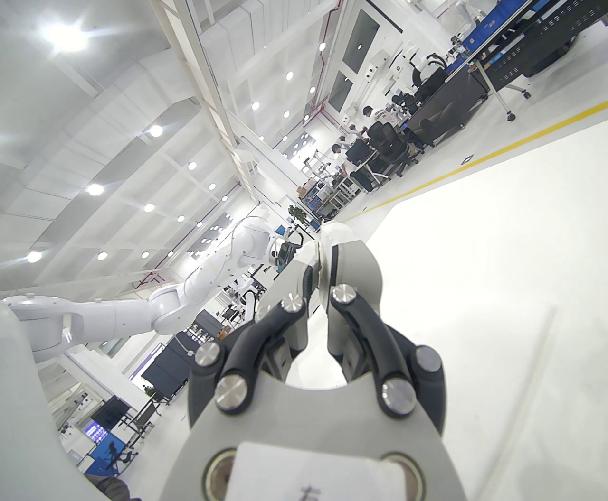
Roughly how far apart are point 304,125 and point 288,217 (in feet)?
8.463

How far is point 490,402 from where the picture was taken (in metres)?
0.183

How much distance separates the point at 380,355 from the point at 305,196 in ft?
18.832

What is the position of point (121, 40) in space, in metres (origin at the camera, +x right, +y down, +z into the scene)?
(-2.109, -2.217, 2.345)

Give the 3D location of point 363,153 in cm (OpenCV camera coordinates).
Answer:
(108.7, -158.0, 435.6)

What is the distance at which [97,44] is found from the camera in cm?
219.0

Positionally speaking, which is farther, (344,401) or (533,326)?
(533,326)

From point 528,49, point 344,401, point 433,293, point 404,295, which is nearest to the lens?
point 344,401

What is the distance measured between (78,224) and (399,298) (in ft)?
15.838

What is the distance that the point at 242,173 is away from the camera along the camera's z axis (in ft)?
20.325

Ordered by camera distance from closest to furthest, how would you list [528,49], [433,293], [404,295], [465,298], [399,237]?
[465,298], [433,293], [404,295], [399,237], [528,49]

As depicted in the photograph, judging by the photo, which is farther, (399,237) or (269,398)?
(399,237)

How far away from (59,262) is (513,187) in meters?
5.784

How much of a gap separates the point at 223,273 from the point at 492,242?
52.8 centimetres

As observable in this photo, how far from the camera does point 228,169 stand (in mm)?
6091

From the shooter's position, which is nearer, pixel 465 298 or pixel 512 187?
pixel 465 298

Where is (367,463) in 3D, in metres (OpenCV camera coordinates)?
(0.012, 0.047, 0.044)

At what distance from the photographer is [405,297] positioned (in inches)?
15.52

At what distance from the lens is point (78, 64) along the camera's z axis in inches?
85.10

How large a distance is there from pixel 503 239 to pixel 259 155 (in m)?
5.617

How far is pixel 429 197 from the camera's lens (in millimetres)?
616

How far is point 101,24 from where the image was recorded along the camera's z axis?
2094 mm

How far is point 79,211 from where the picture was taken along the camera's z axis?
3.326 metres
